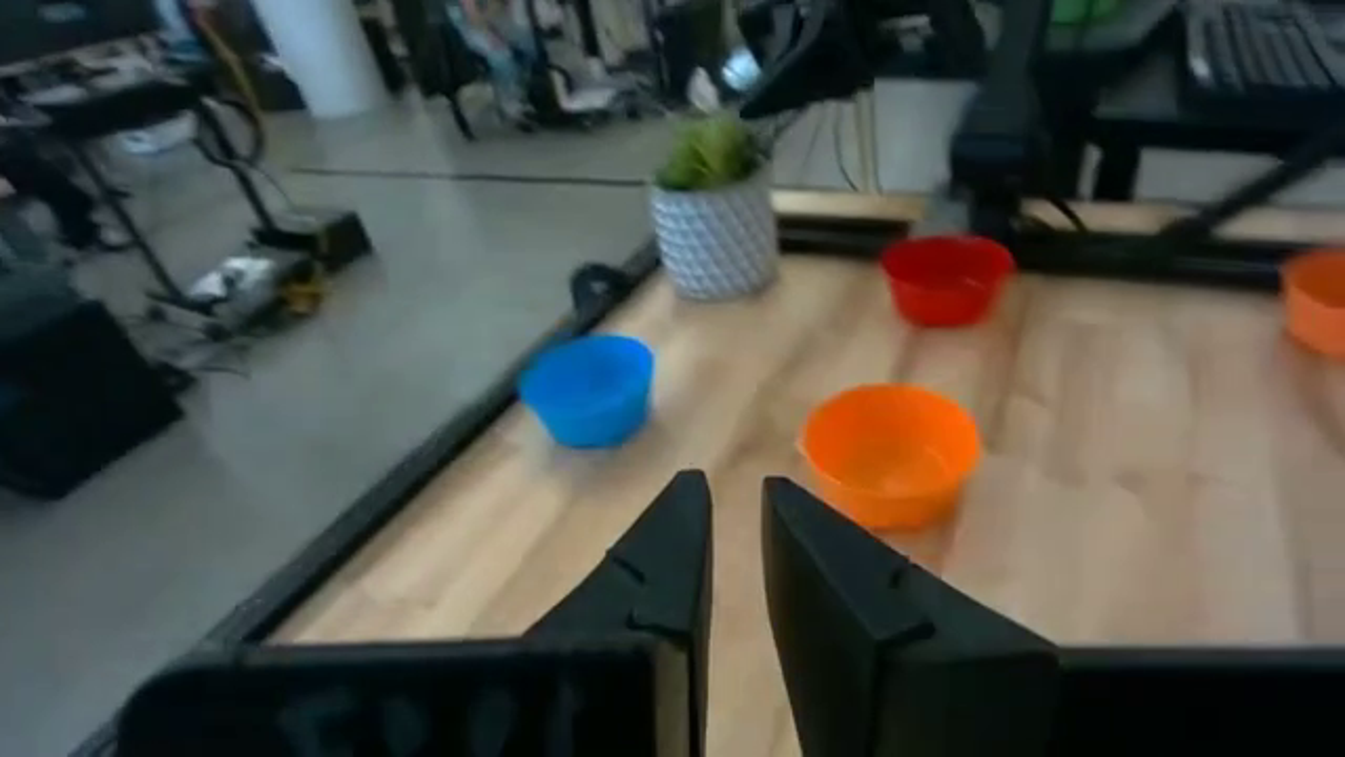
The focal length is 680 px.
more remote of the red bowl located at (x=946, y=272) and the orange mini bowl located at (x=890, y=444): red bowl
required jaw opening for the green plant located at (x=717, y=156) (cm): 10
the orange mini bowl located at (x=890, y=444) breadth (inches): 5
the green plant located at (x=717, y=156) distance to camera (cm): 70
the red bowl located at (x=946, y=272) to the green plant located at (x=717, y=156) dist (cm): 26
